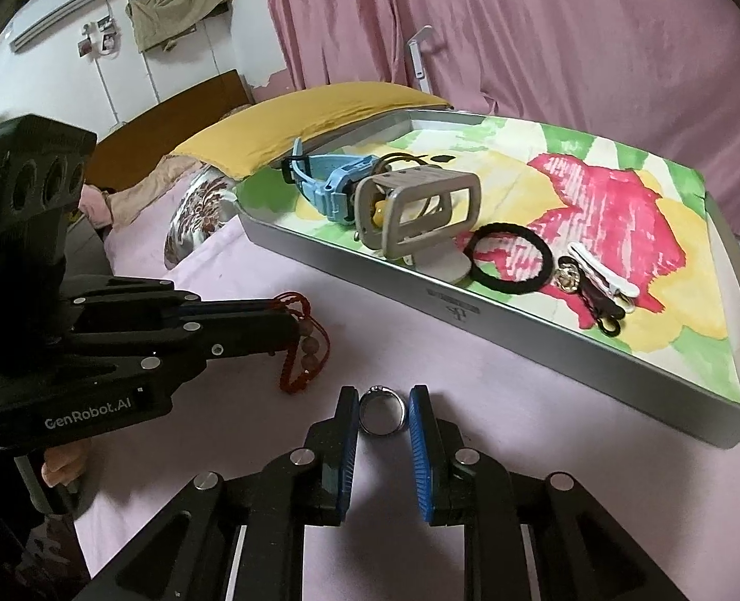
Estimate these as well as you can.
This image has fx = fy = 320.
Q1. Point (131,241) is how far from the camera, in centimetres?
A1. Point (131,241) sits about 123.3 centimetres away.

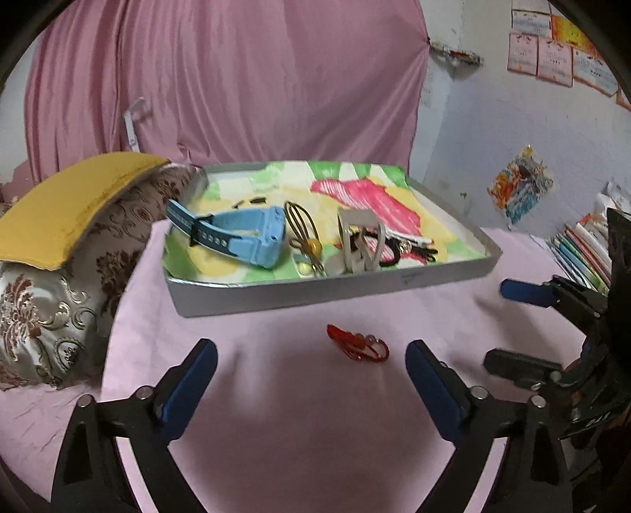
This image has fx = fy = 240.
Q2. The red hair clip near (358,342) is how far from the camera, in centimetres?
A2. The red hair clip near (358,342) sits about 14.9 centimetres away.

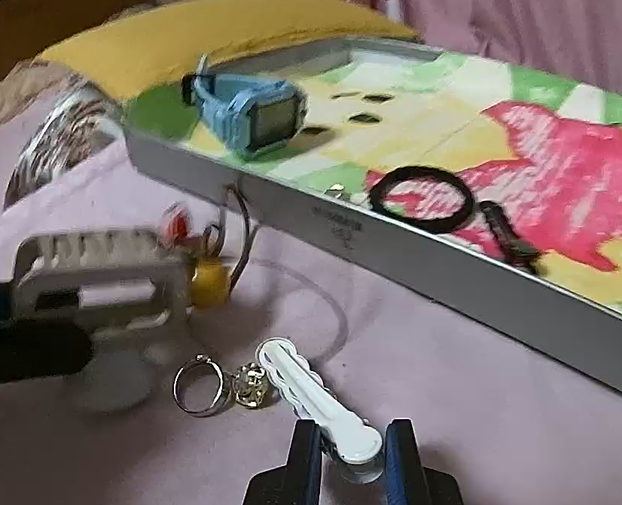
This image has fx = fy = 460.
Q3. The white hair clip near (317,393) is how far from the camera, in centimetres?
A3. The white hair clip near (317,393) sits about 13.0 centimetres away.

